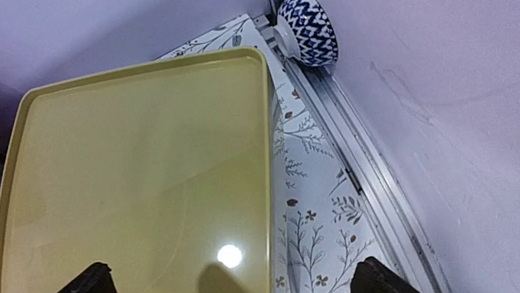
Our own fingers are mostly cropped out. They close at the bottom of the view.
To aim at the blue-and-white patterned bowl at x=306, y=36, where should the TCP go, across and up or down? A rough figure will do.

right: 10 centimetres; up: 2 centimetres

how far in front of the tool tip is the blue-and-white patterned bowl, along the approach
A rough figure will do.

about 32 centimetres

